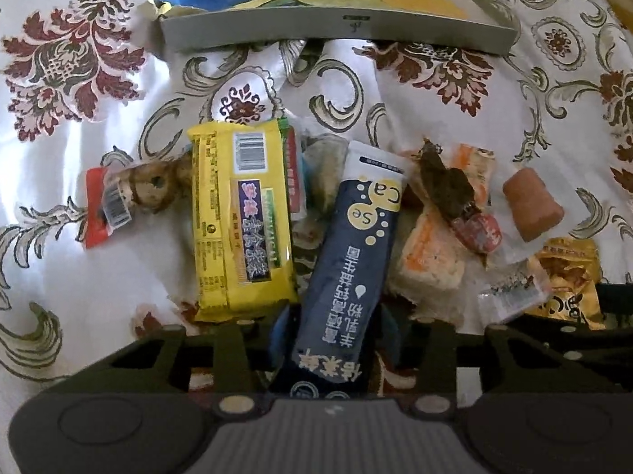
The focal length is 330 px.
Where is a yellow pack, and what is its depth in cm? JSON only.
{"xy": [241, 222], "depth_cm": 16.2}
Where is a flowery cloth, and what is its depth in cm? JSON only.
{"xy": [76, 86], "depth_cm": 18.7}
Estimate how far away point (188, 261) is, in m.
0.175
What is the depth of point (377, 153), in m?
0.208
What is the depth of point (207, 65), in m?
0.249
